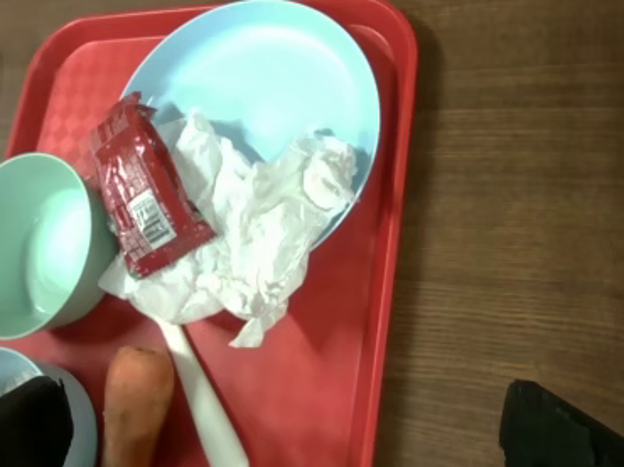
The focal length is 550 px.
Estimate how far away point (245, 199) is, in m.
0.301
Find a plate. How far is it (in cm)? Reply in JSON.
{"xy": [262, 63], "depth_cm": 36.2}
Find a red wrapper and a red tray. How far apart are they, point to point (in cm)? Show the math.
Red wrapper: pixel (161, 225), depth ≈ 31.6 cm
Red tray: pixel (299, 385), depth ≈ 30.3 cm
Difference in the image plane ≈ 11.9 cm
Depth difference = 31.6 − 30.3 = 1.3 cm
Total distance = √(difference in the image plane² + depth difference²) = √(11.9² + 1.3²) = 12.0 cm
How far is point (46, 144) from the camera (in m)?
0.420
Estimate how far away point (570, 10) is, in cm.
30.4
